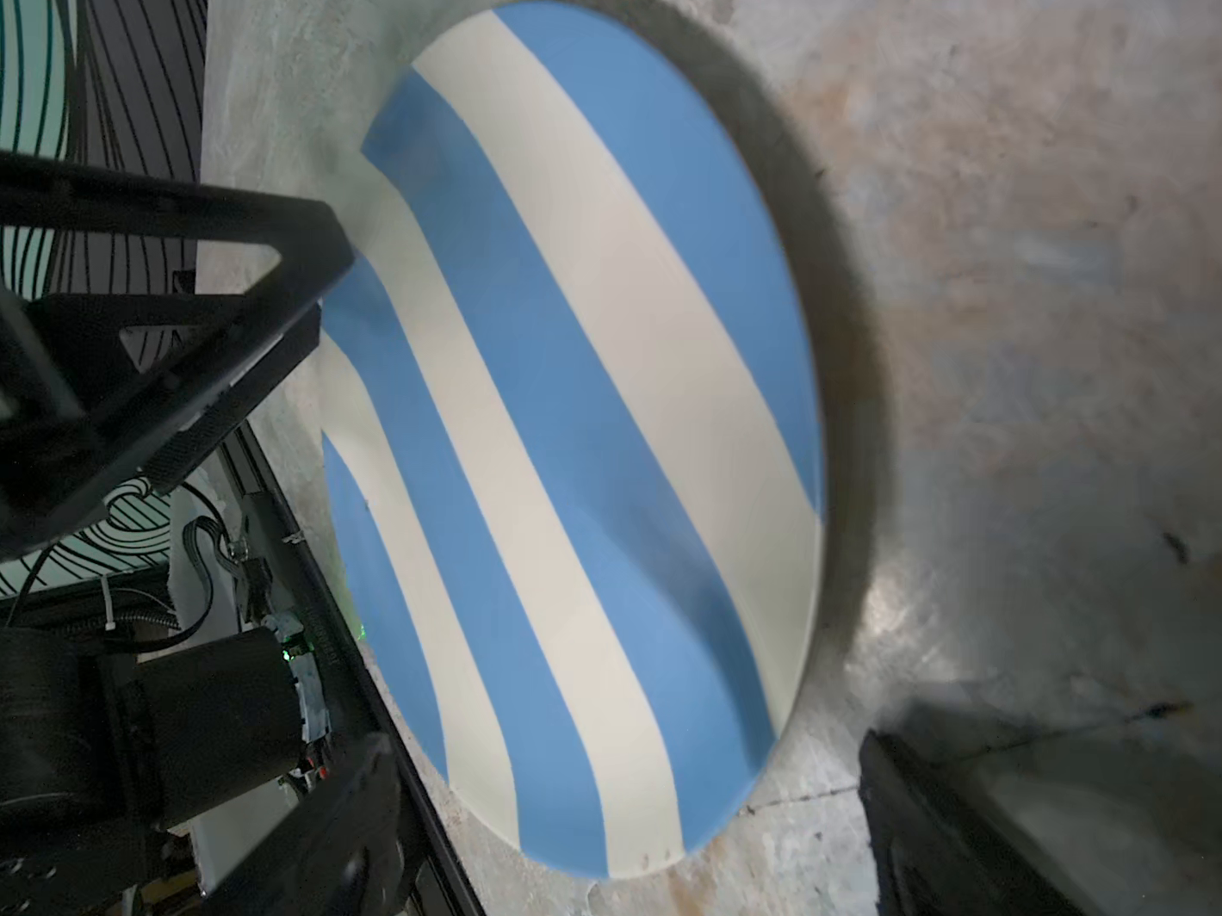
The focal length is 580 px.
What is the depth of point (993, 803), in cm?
8.8
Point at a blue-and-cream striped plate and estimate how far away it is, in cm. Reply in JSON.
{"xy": [575, 467], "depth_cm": 13.5}
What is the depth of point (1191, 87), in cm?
6.7
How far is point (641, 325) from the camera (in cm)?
11.8
